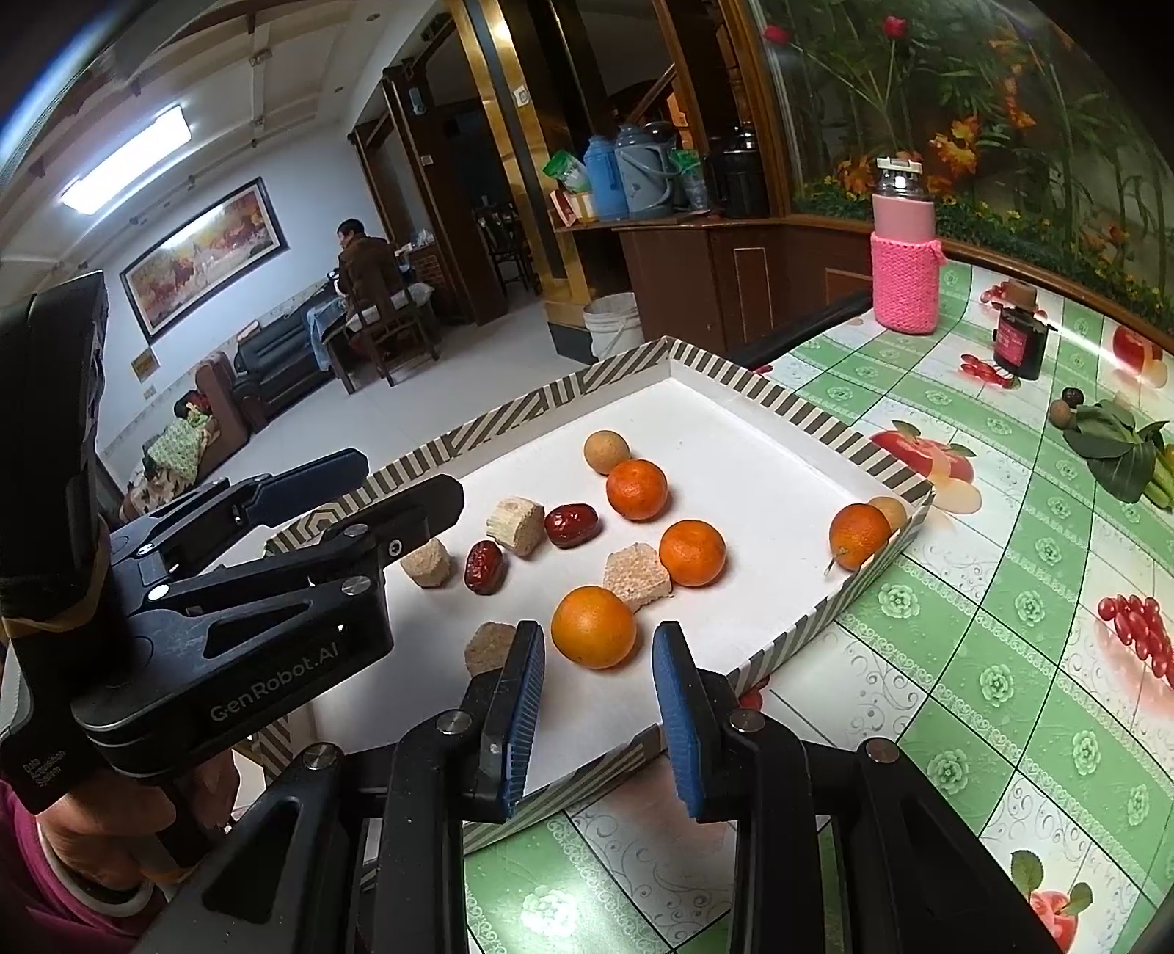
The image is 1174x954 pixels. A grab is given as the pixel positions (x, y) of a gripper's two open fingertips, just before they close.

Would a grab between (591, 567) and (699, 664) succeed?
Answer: No

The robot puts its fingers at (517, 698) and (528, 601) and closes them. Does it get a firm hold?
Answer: No

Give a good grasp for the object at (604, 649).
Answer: [[536, 664], [660, 619]]

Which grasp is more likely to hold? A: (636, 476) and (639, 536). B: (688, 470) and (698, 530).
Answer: A

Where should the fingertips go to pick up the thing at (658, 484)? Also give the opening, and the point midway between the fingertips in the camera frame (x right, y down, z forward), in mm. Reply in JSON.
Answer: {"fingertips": [[594, 501], [681, 490]], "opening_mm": 49, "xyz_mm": [26, -14, 248]}

